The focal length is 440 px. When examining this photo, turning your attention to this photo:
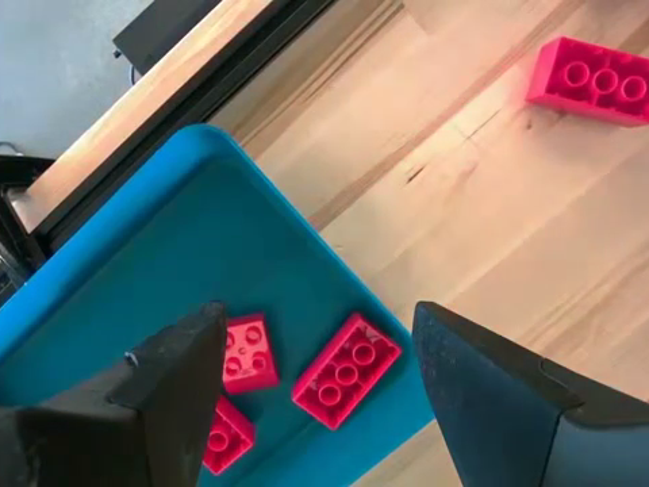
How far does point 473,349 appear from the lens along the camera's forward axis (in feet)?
0.270

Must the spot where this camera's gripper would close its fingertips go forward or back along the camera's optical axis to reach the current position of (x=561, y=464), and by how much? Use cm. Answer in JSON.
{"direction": "back", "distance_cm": 4.7}

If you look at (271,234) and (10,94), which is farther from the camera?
(10,94)

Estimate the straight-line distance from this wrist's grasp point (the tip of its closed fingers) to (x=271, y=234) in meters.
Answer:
0.167

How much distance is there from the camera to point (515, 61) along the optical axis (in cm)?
26.9

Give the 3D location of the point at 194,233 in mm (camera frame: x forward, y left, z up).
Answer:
(267, 82, 6)

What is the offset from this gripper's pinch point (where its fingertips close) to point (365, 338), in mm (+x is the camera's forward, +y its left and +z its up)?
(154, -23, -37)

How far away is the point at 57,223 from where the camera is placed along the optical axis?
0.251 metres

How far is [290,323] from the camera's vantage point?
0.279 metres

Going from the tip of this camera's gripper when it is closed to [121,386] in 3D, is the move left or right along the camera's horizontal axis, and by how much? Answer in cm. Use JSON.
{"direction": "left", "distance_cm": 3.1}

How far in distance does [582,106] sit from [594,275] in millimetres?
105

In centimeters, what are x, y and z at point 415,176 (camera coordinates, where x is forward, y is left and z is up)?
(27.4, -5.5, 4.1)

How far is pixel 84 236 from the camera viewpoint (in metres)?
0.209

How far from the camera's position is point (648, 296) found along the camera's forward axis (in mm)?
291

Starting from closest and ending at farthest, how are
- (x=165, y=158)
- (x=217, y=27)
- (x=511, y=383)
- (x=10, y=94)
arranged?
(x=511, y=383) → (x=165, y=158) → (x=217, y=27) → (x=10, y=94)

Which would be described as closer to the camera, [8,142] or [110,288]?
[110,288]

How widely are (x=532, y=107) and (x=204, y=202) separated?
0.675 feet

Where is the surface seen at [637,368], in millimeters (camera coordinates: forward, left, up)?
(296, -201, -81)

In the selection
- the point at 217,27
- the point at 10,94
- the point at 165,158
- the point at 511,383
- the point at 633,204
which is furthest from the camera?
the point at 10,94

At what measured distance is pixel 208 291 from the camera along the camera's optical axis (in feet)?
0.897

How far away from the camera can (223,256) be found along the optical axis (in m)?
0.271

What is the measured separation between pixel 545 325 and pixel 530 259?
45mm

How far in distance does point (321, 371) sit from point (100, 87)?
1.114 m

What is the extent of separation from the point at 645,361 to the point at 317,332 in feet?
0.696

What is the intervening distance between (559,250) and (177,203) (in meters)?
0.239

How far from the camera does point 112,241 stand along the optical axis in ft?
0.837

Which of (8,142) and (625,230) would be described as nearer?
(625,230)
